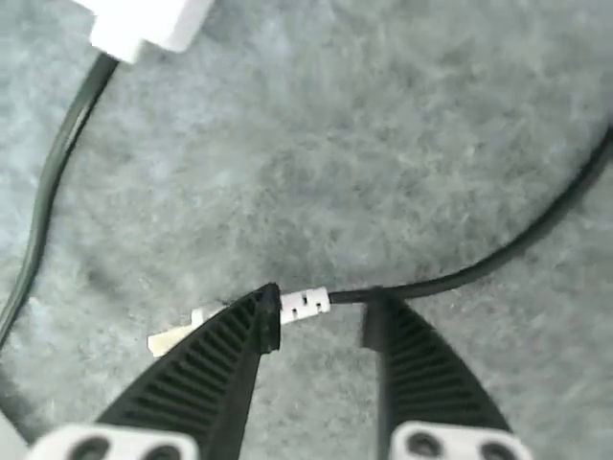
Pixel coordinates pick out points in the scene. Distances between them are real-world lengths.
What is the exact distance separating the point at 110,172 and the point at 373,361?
102 millimetres

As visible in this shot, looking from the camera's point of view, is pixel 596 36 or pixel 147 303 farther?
pixel 147 303

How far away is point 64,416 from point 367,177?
137 mm

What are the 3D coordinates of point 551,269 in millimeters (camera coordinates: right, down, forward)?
(70, 12, 130)

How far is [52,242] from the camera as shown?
0.140m

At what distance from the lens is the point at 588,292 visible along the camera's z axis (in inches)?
5.13

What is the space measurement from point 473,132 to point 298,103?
5.0cm

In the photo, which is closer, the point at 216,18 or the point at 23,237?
the point at 216,18

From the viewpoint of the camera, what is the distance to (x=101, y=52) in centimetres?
12.5

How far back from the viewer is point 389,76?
4.73 inches

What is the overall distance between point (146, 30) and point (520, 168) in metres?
0.105

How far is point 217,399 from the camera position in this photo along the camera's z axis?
86mm

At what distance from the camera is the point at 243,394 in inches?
3.88

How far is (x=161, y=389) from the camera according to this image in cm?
8.6

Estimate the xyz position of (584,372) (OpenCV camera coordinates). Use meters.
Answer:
(0.085, 0.045, 0.137)

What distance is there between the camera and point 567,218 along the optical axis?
0.126 m

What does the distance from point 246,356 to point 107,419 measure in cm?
3.2

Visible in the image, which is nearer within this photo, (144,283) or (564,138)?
(564,138)

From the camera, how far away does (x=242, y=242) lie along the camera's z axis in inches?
5.33

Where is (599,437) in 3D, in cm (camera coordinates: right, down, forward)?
(9.4, 6.8, 14.2)

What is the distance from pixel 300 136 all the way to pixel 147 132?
0.046 metres
